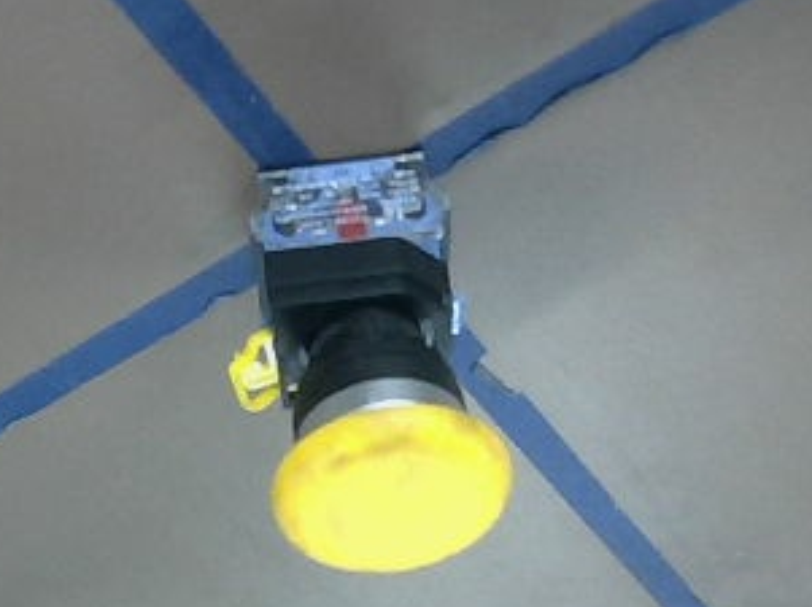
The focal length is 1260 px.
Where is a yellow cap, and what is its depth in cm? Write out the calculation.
Pixel: (389, 489)
Edge pixels: (273, 488), (508, 488)
Apparent span = 508 − 273 = 235 px
Actual span ≈ 3.7 cm
Depth = focal length × actual span ÷ apparent span = 1260 × 3.7 ÷ 235 = 19.8 cm
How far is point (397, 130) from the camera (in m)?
0.237
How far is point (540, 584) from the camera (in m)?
0.347
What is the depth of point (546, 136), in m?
0.241
